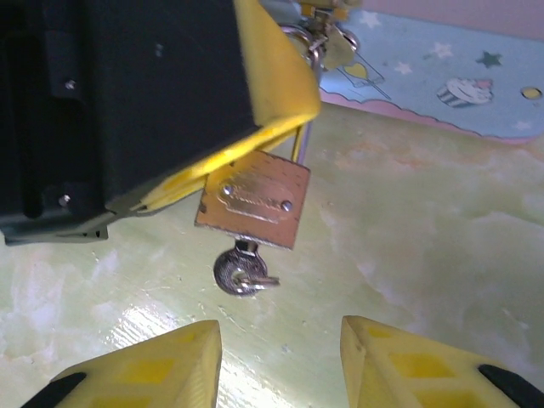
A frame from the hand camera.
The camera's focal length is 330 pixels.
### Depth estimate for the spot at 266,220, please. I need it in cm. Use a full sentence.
Looking through the camera, the spot at 266,220 is about 9.1 centimeters away.

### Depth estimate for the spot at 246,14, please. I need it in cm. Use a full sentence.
Looking through the camera, the spot at 246,14 is about 7.5 centimeters away.

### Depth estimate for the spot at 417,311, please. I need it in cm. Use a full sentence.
Looking through the camera, the spot at 417,311 is about 13.2 centimeters away.

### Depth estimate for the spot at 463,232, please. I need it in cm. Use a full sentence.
Looking through the camera, the spot at 463,232 is about 13.5 centimeters away.

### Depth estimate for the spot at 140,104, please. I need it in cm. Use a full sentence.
Looking through the camera, the spot at 140,104 is about 6.8 centimeters away.

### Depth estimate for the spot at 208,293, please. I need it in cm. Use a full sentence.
Looking through the camera, the spot at 208,293 is about 15.3 centimeters away.

